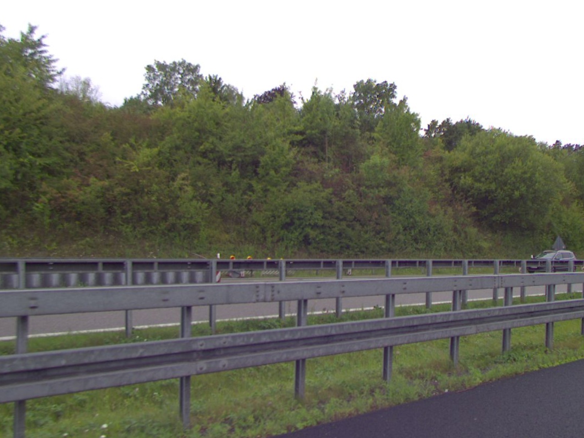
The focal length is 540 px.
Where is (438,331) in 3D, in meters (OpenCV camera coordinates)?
(1.76, 1.30, 6.36)

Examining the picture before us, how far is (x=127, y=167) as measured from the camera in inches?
1409

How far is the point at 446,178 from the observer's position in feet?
181

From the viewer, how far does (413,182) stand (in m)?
44.9

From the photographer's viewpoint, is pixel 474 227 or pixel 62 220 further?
pixel 474 227

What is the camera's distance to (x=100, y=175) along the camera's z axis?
35.2 metres

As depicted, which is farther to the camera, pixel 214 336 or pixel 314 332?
pixel 314 332

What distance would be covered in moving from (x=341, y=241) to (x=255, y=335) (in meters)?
30.3

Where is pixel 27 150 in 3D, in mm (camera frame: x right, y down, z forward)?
(-16412, -4022, 35035)

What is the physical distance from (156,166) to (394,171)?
17710mm

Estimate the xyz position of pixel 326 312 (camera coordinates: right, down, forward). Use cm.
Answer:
(70, 181, 1077)

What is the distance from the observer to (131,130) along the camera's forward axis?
122ft

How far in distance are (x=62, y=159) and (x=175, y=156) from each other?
666 cm

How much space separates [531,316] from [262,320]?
13.8 feet

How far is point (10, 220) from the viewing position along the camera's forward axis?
104 feet

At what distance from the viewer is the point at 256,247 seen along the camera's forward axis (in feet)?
116

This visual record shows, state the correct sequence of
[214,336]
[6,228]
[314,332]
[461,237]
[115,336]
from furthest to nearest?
[461,237], [6,228], [314,332], [214,336], [115,336]

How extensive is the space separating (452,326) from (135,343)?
14.1ft

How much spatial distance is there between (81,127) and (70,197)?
5.19m

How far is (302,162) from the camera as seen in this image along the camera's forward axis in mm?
41654

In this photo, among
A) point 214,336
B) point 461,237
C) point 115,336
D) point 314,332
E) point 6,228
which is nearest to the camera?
point 115,336

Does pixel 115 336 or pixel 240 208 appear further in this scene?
pixel 240 208

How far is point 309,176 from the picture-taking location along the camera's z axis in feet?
129
